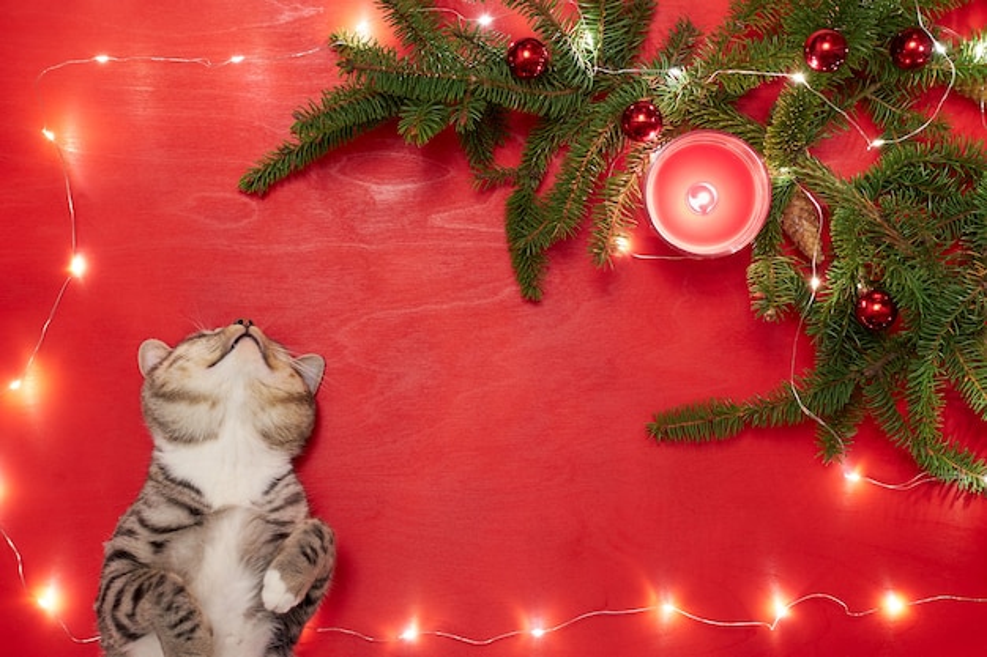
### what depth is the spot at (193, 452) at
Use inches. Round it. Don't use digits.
thirty inches

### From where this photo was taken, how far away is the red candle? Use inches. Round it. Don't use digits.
twenty-nine inches

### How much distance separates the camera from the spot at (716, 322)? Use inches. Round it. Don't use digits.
thirty-two inches

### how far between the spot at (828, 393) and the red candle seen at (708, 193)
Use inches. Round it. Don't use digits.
six inches

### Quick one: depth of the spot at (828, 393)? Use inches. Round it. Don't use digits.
twenty-nine inches

